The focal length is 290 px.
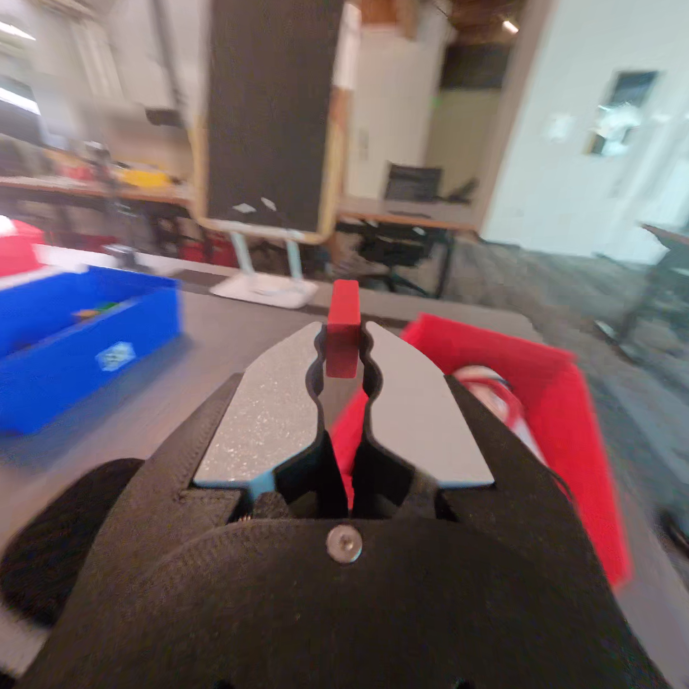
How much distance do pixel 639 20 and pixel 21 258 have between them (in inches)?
212.42

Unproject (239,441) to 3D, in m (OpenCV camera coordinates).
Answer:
(-0.026, 0.024, 0.072)

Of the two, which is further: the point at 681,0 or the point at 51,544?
the point at 681,0

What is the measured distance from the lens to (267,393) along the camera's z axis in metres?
0.087

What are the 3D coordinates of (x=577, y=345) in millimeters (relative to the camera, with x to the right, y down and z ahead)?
(1642, 6, 2040)

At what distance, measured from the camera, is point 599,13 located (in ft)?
9.798

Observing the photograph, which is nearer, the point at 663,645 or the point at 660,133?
the point at 663,645

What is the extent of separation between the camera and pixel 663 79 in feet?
10.175

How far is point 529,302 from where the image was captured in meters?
2.647

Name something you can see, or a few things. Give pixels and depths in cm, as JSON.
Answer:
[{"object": "white stand", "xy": [267, 289], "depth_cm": 74.1}, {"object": "red bin", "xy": [540, 391], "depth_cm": 41.8}, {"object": "blue bin", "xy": [85, 346], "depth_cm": 38.3}, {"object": "red block", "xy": [343, 335], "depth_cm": 13.3}, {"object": "grey tabletop", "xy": [231, 335], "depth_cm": 56.1}]

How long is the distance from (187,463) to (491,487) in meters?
0.069

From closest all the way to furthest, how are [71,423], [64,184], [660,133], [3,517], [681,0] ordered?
[3,517] → [71,423] → [64,184] → [681,0] → [660,133]

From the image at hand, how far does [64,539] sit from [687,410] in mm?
2431

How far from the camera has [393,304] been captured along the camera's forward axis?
2.377ft

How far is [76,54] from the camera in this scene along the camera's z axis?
13.960 ft

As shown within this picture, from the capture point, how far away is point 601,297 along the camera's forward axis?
2837mm

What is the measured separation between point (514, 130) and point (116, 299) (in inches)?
189.40

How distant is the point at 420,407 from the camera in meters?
0.083
